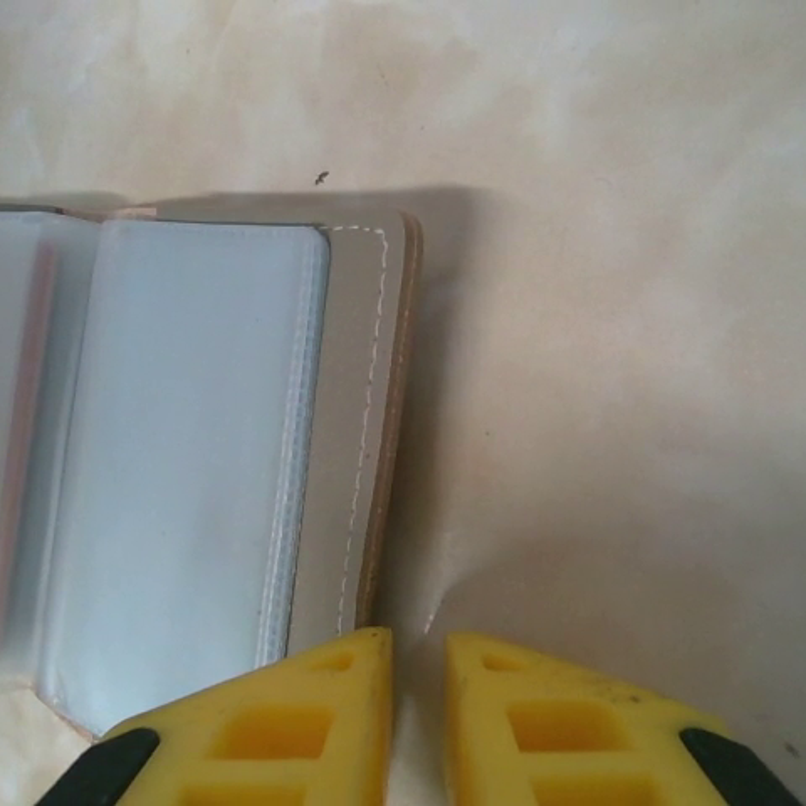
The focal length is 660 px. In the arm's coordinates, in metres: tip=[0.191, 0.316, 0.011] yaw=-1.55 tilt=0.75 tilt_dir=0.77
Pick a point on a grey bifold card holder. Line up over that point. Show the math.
Grey bifold card holder: at (145, 429)
Spot straight below the gripper: (428, 656)
Error right in the picture: about -0.046 m
Error up in the picture: about 0.034 m
Picture right, in the arm's axes = (cos(yaw), sin(yaw)) = (cos(-1.55), sin(-1.55)) = (0.021, -1.000)
Picture up, in the arm's axes = (-sin(yaw), cos(yaw)) = (1.000, 0.021)
Move = error right * picture right + error up * picture up = -0.046 * (0.021, -1.000) + 0.034 * (1.000, 0.021) = (0.033, 0.047) m
New position = tip + move = (0.191, 0.316) + (0.033, 0.047) = (0.224, 0.363) m
Length of the move = sqrt(0.033^2 + 0.047^2) = 0.057 m
Lined up before the move (within 0.02 m)? 0.057 >= 0.02, so no
